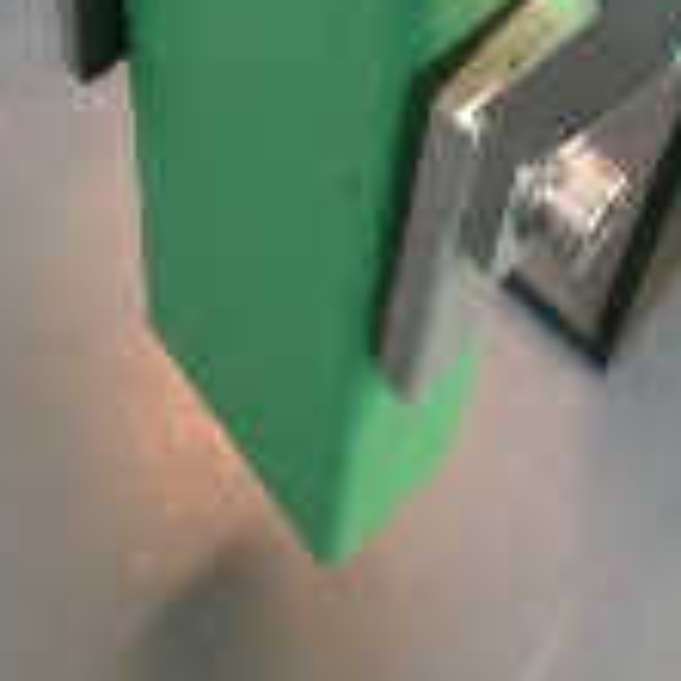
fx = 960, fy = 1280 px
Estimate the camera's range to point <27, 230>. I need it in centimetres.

26.8

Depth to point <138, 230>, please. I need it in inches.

10.8

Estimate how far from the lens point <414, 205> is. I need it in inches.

5.0

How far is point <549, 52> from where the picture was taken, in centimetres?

11.2

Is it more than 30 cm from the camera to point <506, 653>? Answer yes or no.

No.

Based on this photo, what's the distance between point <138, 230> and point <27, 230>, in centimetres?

3.2

